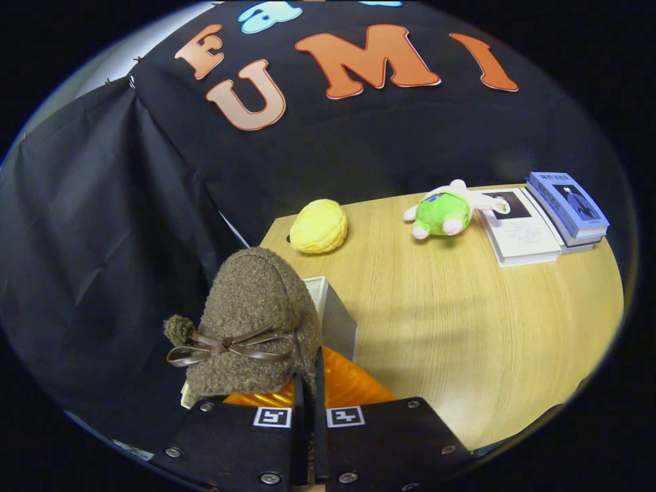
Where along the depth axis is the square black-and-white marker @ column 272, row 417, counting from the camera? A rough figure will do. 5cm.
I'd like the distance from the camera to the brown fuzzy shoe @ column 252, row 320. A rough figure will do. About 12cm from the camera.
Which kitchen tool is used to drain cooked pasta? A colander
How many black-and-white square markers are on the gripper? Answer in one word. Two
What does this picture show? A gripper's view of a fuzzy brown item with a bow, in front of a wooden table holding soft toys and books, with a black curtain and large letters behind.
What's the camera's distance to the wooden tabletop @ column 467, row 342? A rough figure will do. Roughly 29cm from the viewpoint.
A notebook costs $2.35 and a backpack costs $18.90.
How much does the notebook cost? $2.35
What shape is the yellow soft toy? Rounded, like a ball
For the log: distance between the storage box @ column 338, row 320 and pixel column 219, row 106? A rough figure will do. ~94cm
